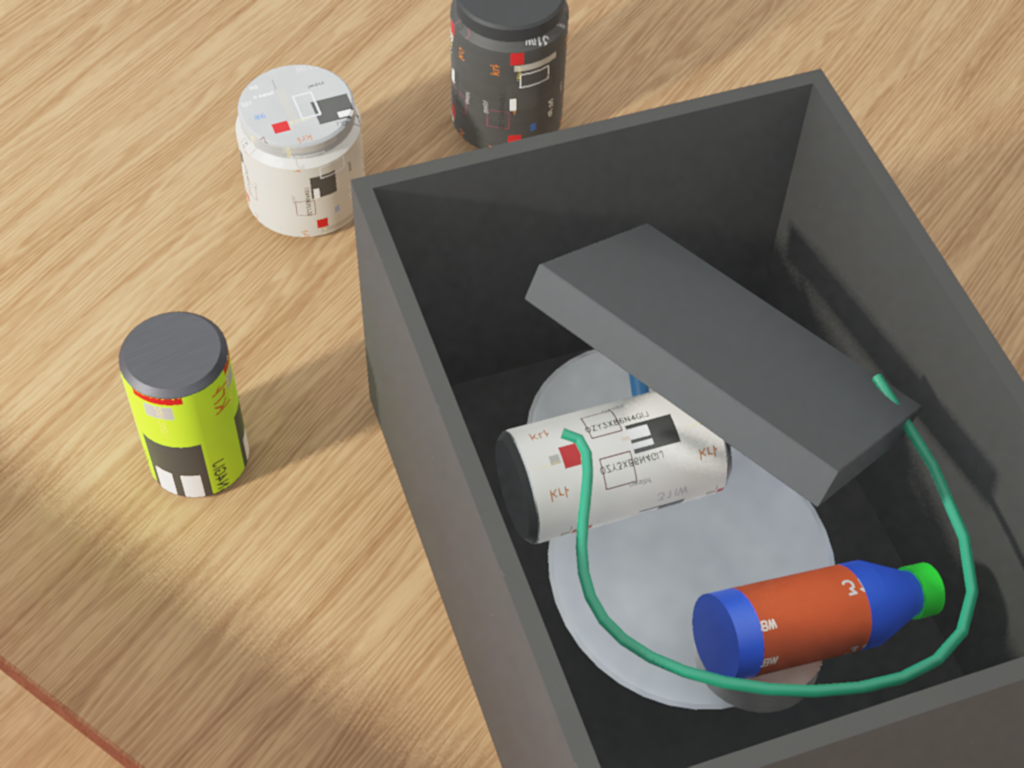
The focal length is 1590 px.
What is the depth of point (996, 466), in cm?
87.3
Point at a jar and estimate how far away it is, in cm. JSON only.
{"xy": [300, 149], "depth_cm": 109.8}
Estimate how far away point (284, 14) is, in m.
1.314
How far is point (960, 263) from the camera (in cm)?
117.5
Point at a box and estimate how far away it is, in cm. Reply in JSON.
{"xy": [724, 358], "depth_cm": 86.9}
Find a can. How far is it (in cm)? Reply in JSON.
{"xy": [627, 465], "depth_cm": 87.3}
